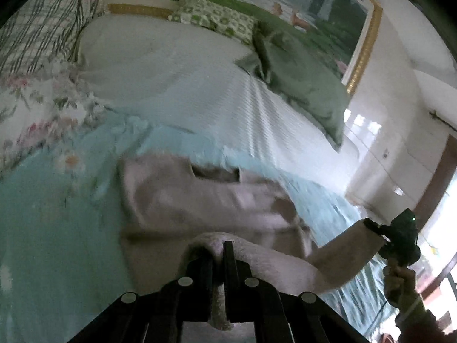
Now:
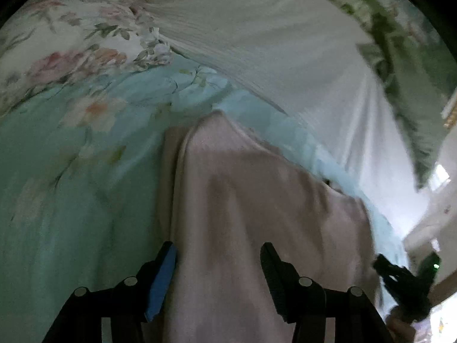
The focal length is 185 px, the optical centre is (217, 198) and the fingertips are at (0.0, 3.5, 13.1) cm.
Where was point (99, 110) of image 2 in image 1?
[74, 161]
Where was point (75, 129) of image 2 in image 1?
[65, 175]
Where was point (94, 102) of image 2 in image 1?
[69, 157]
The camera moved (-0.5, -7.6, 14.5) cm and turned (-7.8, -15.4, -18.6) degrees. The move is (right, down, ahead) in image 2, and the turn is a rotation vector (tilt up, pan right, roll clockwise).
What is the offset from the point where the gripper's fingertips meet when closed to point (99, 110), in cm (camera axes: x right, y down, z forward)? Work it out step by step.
In image 1: (74, 161)
Lens distortion: too large to triangulate
Depth ≈ 20.0 cm
Right of the camera ≈ -16.6 cm
Down from the camera ≈ -12.4 cm
Offset = (right, down, depth) − fingertips = (-16.6, -12.4, 20.0) − (0.0, 3.5, 13.1) = (-16.6, -15.9, 6.9) cm
Between the fingers? no
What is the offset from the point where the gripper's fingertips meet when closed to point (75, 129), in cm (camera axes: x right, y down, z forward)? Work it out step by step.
In image 1: (65, 175)
Lens distortion: too large to triangulate
Depth ≈ 16.9 cm
Right of the camera ≈ -17.8 cm
Down from the camera ≈ -8.6 cm
Offset = (right, down, depth) − fingertips = (-17.8, -8.6, 16.9) − (0.0, 3.5, 13.1) = (-17.8, -12.1, 3.8) cm
Between the fingers? no
